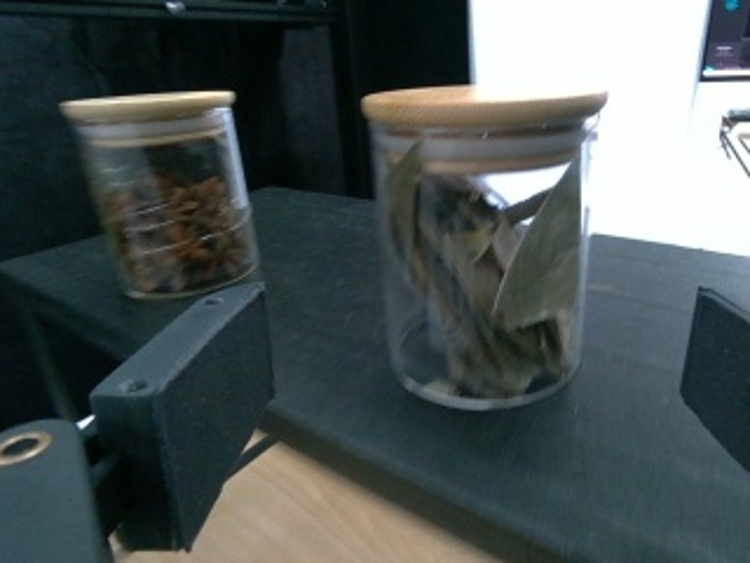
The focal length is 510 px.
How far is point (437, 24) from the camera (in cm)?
140.3
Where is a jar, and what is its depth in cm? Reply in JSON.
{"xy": [479, 151], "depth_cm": 12.2}
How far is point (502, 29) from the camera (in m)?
1.67
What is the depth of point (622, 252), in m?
0.26
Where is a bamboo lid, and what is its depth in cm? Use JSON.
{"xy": [441, 106], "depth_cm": 11.8}
